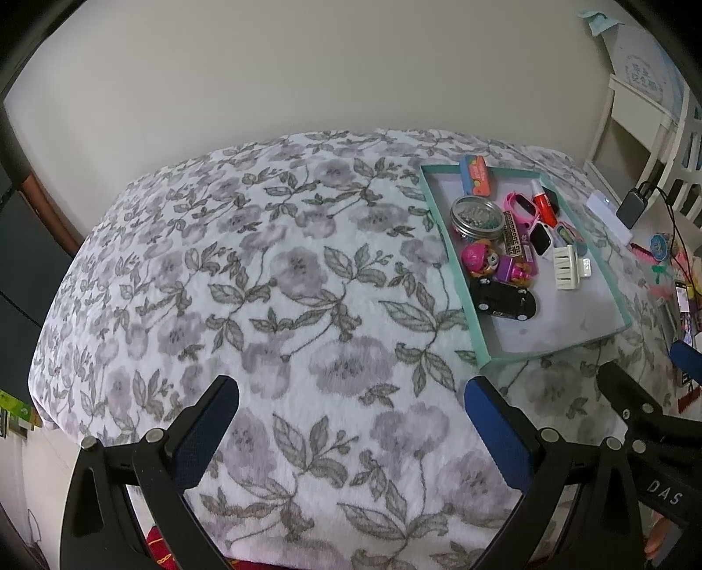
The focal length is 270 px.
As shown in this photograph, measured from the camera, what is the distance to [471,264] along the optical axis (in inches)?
9.97

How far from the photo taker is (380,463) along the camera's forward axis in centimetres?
19.3

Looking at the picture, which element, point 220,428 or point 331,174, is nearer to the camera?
point 220,428

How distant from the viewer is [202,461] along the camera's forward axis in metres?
0.07

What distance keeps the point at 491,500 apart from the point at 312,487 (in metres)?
0.15

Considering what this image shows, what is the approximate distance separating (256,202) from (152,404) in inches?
12.81

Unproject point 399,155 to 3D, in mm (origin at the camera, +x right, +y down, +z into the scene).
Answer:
(86, -253, 416)

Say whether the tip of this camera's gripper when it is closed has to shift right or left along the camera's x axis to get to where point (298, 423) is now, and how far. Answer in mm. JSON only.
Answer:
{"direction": "left", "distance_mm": 45}

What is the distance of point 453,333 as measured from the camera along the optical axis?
0.25m

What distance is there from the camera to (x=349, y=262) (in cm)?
30.4

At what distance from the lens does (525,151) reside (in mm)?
422

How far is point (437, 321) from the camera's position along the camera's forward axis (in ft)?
0.84

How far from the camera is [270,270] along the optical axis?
0.31m

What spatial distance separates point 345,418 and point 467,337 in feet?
0.45

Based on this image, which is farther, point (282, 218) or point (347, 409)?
point (282, 218)

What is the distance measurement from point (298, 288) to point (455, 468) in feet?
0.78

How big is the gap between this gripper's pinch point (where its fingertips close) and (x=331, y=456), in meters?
0.12

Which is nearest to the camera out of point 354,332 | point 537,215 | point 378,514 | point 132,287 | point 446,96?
point 378,514

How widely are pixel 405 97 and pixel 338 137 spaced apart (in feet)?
0.56

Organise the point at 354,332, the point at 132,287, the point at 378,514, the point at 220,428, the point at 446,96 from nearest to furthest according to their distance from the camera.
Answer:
the point at 220,428 → the point at 378,514 → the point at 354,332 → the point at 132,287 → the point at 446,96

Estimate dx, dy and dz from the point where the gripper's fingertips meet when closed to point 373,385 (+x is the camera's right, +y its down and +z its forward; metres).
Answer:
(0.021, 0.040, 0.100)

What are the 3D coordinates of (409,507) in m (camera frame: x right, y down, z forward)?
(0.049, 0.169, 0.169)

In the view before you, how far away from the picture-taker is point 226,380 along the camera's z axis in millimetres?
97

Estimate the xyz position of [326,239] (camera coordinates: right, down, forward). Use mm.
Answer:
(-29, -76, 326)

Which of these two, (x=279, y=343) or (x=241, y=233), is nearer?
(x=279, y=343)

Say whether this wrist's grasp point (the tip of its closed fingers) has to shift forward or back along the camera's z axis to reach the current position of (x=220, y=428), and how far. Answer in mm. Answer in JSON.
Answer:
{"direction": "back", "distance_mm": 45}

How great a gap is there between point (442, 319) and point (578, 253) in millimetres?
217
